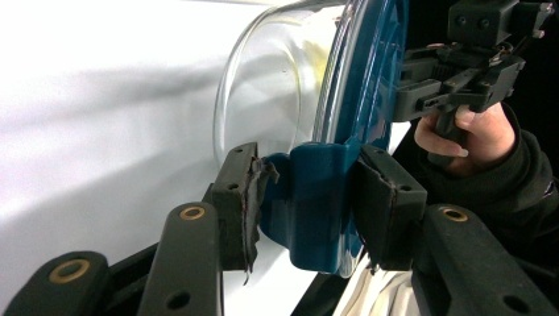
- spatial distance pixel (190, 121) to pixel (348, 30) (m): 0.132
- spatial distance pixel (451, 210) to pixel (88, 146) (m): 0.163
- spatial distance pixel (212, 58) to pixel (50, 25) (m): 0.110
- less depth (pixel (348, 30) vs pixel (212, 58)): pixel (348, 30)
